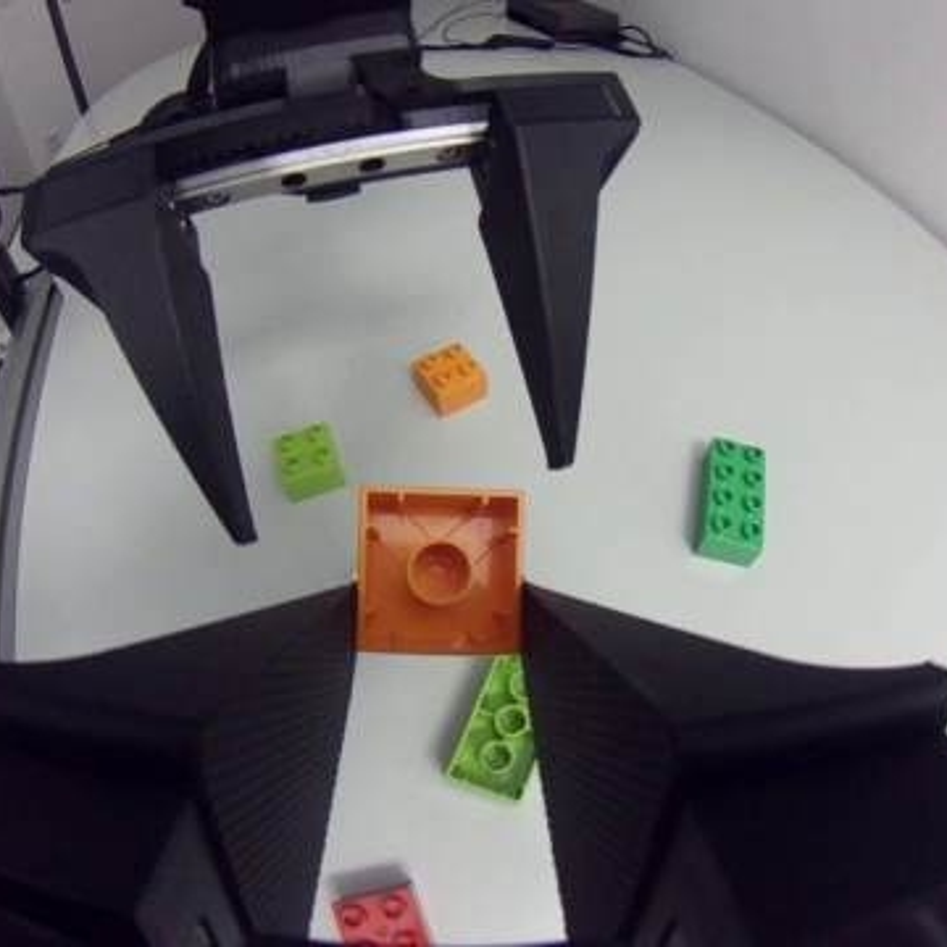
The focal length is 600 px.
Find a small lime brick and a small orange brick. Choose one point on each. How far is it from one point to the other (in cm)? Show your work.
Small lime brick: at (311, 459), depth ≈ 30.1 cm
Small orange brick: at (451, 377), depth ≈ 32.7 cm
Offset in the image plane ≈ 8.4 cm
Depth offset = 32.7 − 30.1 = 2.6 cm
Total distance = √(offset in the image plane² + depth offset²) = √(8.4² + 2.6²) = 8.8 cm
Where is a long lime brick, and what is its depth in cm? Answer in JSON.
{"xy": [495, 729], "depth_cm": 21.5}
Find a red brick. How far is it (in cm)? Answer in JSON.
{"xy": [380, 911], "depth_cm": 17.1}
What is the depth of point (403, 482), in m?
0.313
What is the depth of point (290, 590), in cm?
27.7
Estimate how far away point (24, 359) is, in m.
0.359
